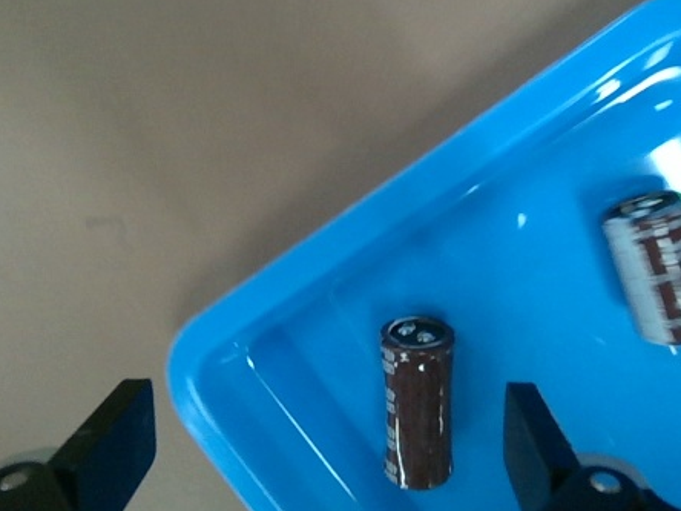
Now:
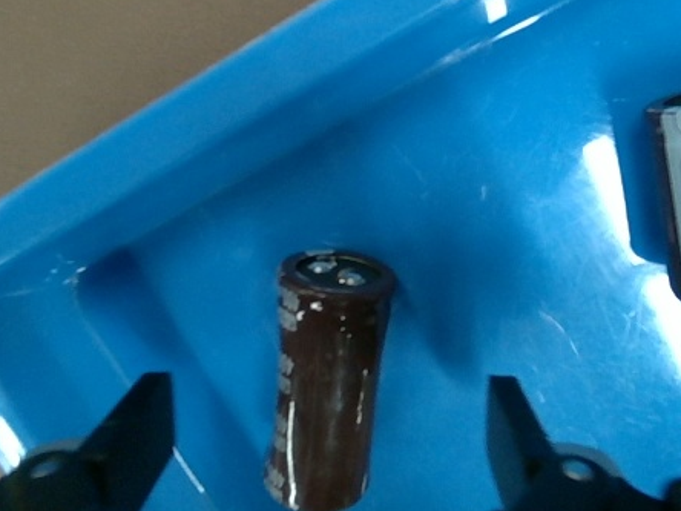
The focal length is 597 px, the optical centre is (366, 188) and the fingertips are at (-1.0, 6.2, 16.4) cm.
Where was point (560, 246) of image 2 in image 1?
[562, 302]
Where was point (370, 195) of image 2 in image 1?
[433, 277]
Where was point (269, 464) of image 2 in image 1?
[386, 459]
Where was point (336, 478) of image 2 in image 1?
[430, 466]
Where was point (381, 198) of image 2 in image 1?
[440, 278]
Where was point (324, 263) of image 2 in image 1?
[408, 327]
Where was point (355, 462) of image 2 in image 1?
[442, 455]
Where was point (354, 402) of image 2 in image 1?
[436, 416]
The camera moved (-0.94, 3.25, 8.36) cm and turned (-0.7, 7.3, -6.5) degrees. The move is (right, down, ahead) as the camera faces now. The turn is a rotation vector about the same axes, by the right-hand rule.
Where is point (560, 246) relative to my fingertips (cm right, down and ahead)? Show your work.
Same point in image 1: (562, 302)
Lens distortion: small
Without the rotation = (562, 302) rotated by (0.7, -7.3, 6.5) degrees = (467, 308)
Disparity in x = 467 - 560 = -93 px
Pixels from centre = 467 - 366 = 101 px
Depth = (focal length * move right - pixels from centre * move ahead) / disparity = (597 * (-0.94) - 101 * 8.36) / (-93) = (-561.18 - 844.36) / (-93) = -1405.54 / (-93) = 15.1 cm
Right of the camera = (x - centre x) * depth / focal length = (560 - 366) * 15.1 / 597 = 4.9 cm
Down from the camera = (y - centre y) * depth / focal length = (246 - 188) * 15.1 / 597 = 1.5 cm
From the fingertips = (right, down, depth) - fingertips = (4.9, 1.5, 15.1) - (-1.0, 6.2, 16.4) = (5.9, -4.7, -1.3) cm
Is that point where the fingertips would close? no
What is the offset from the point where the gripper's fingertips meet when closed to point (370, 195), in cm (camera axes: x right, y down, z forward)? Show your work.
Same point in image 1: (433, 277)
Lens distortion: small
Without the rotation = (433, 277) rotated by (0.7, -7.3, 6.5) degrees = (347, 272)
Disparity in y = 272 - 195 = 77 px
Pixels from centre = 272 - 188 = 84 px
Depth = (focal length * move down - pixels from centre * move ahead) / disparity = (597 * 3.25 - 84 * 8.36) / 77 = (1940.25 - 702.24) / 77 = 1238.01 / 77 = 16.1 cm
Right of the camera = (x - centre x) * depth / focal length = (370 - 366) * 16.1 / 597 = 0.1 cm
Down from the camera = (y - centre y) * depth / focal length = (195 - 188) * 16.1 / 597 = 0.2 cm
From the fingertips = (right, down, depth) - fingertips = (0.1, 0.2, 16.1) - (-1.0, 6.2, 16.4) = (1.1, -6.0, -0.3) cm
Is that point where the fingertips would close? no
